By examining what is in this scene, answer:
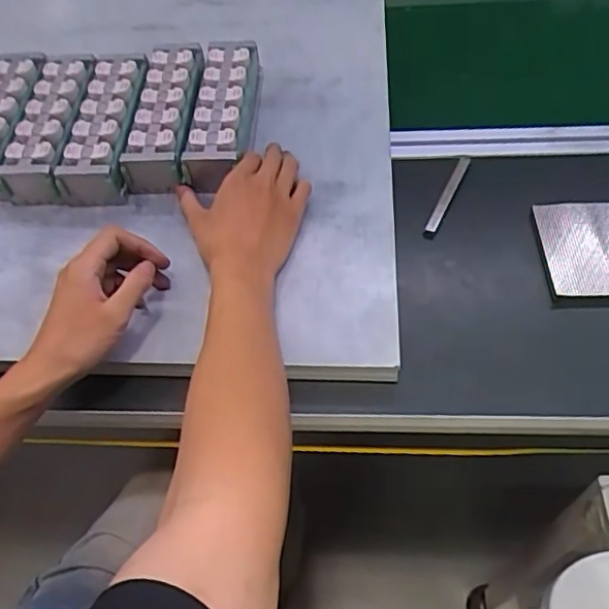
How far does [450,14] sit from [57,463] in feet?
3.369

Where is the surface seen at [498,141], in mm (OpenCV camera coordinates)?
(211, -177, 646)

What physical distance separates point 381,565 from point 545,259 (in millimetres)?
765

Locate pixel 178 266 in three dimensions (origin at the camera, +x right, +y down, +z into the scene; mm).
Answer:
(-114, -34, 535)

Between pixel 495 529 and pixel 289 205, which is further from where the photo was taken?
pixel 495 529

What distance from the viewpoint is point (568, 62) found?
1.024m

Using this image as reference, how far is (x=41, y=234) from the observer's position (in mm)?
576

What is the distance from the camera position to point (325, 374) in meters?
0.486

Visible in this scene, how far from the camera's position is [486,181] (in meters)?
0.607

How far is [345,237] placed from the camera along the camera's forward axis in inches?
21.36

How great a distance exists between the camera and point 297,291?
1.718ft

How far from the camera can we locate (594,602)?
416mm

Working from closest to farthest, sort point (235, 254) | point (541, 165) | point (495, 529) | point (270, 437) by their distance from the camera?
1. point (270, 437)
2. point (235, 254)
3. point (541, 165)
4. point (495, 529)

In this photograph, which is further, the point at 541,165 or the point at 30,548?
the point at 30,548

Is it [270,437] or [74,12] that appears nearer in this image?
[270,437]

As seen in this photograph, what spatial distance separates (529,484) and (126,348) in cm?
80.1

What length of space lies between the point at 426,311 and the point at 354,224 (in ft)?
0.349

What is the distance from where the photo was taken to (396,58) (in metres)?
1.030

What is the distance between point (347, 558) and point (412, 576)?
122mm

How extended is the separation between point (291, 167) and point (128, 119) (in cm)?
17.9

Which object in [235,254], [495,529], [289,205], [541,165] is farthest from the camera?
[495,529]

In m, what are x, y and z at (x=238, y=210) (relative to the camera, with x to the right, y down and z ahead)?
(-0.058, -0.083, 0.522)

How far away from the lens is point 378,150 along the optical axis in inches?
23.76
